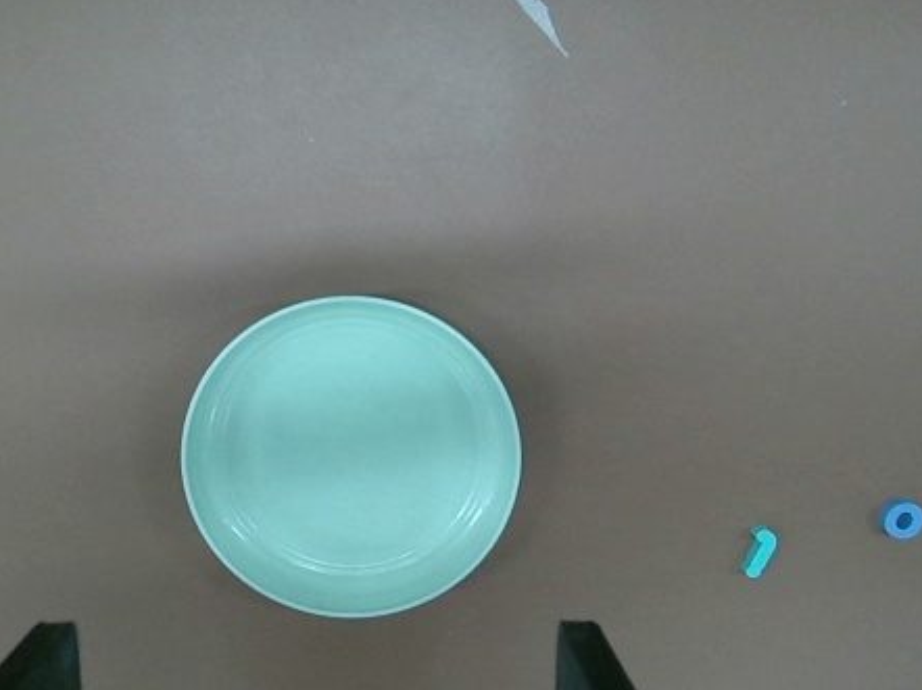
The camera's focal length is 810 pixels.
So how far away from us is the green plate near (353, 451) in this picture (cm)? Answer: 49.5 cm
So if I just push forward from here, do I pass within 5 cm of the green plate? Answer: yes
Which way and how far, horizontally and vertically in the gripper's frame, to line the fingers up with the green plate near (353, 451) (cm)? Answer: left 0.1 cm; down 3.8 cm
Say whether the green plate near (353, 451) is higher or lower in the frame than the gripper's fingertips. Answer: higher
